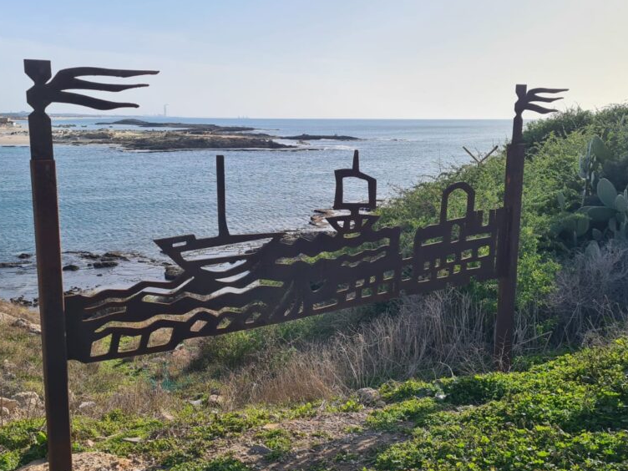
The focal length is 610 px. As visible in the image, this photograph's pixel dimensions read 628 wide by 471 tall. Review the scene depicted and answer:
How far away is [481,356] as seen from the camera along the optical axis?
5.84 metres

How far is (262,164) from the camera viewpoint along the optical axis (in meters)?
52.6

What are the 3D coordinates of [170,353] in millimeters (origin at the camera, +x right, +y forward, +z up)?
(-2354, 9889, -1941)

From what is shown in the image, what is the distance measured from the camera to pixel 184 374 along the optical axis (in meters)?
8.49

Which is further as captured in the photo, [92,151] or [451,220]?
[92,151]

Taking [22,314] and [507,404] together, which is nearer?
[507,404]

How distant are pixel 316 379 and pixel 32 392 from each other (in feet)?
13.0

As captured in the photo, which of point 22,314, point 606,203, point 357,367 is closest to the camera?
point 357,367

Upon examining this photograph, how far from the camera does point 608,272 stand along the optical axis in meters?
6.70

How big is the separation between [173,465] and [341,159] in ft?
181

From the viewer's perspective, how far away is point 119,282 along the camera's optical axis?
697 inches

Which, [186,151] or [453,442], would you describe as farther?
[186,151]

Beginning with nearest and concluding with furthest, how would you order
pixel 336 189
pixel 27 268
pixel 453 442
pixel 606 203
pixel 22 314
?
pixel 453 442
pixel 336 189
pixel 606 203
pixel 22 314
pixel 27 268

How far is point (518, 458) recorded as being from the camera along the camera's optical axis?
3.26 m

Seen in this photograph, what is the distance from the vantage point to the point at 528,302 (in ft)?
21.3

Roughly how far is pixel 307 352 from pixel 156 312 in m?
3.36

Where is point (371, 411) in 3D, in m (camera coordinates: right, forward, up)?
(0.41, 4.38, -1.27)

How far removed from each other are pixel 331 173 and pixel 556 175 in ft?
111

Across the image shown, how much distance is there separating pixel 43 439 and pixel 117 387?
429 centimetres

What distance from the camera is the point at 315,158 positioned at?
59.2 meters

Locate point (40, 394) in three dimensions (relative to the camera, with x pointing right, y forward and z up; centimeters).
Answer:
(-358, 782, -208)

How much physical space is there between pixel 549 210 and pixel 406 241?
96.4 inches

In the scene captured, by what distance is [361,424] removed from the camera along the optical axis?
162 inches
